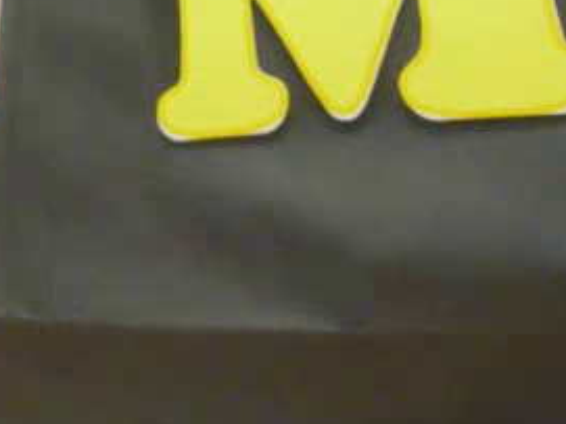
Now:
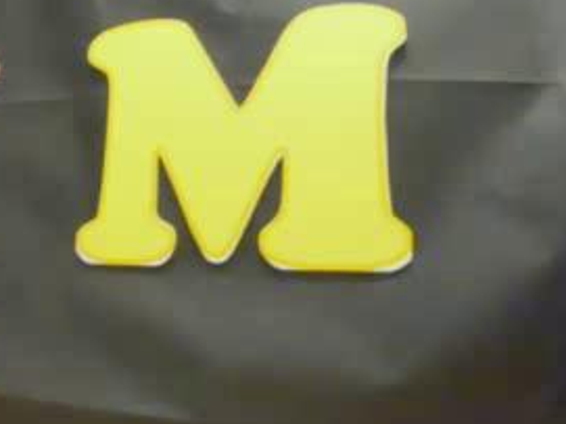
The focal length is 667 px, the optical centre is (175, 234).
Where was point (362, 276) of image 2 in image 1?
[538, 122]
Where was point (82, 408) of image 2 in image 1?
[198, 328]
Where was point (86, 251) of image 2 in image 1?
[172, 126]
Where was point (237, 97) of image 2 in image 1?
out of view
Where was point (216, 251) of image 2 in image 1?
[344, 105]
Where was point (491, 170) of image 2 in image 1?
out of view
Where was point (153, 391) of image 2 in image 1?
[289, 297]
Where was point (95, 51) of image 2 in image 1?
out of view
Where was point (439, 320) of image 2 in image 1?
out of view
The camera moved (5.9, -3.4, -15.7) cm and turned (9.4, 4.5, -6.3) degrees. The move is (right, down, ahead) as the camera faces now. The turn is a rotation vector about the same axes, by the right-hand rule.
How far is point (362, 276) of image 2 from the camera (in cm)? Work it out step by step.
Match in image 1: (538, 122)
Lens distortion: too large to triangulate
Depth by eye ≈ 61.2 cm
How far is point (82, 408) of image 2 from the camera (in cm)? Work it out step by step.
Match in image 1: (198, 328)
Lens distortion: too large to triangulate
Depth by eye ≈ 66.3 cm
